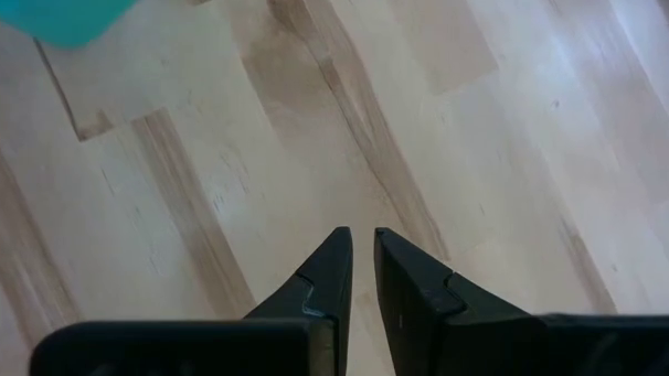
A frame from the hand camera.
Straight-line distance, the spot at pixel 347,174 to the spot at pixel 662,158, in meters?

0.192 meters.

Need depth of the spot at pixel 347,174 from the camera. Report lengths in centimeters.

18.9 centimeters.

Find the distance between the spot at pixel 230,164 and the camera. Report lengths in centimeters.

18.2 centimeters.

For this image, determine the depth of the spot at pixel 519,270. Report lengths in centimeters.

19.6 centimeters.

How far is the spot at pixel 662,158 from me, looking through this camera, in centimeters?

21.2 centimeters.

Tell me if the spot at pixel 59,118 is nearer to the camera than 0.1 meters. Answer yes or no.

No.

